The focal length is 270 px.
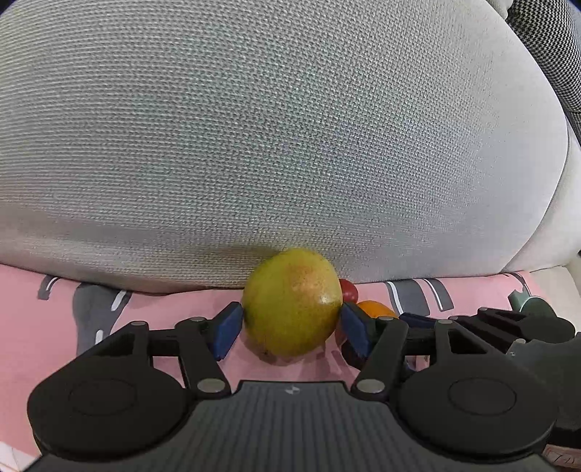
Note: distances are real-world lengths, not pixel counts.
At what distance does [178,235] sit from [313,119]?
9.1cm

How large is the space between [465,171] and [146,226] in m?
0.222

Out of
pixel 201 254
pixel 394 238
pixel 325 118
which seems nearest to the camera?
pixel 325 118

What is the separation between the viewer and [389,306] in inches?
8.43

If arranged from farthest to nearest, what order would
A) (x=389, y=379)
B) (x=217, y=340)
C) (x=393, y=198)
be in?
(x=393, y=198)
(x=217, y=340)
(x=389, y=379)

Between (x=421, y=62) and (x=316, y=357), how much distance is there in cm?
18.9

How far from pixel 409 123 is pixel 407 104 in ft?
0.038

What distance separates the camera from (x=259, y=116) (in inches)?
4.35

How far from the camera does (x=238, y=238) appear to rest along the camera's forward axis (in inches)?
5.92

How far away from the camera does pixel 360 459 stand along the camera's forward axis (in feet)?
0.126

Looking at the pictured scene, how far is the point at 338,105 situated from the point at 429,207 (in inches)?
4.47

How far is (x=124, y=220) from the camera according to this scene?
118mm

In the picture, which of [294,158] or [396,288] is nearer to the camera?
[294,158]

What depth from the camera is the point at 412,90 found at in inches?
4.90

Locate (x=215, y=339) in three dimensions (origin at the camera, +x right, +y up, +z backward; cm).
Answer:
(-3.1, -3.7, -9.5)

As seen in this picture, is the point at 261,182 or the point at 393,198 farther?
the point at 393,198

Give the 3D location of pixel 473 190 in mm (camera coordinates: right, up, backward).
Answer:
(152, 45, -198)

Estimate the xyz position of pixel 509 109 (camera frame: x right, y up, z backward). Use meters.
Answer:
(0.180, 0.113, -0.157)

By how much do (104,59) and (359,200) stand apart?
156mm

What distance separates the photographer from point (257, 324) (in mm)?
129

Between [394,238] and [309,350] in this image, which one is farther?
[394,238]

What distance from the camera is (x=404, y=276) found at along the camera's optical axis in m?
0.241

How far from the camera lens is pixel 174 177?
115 mm
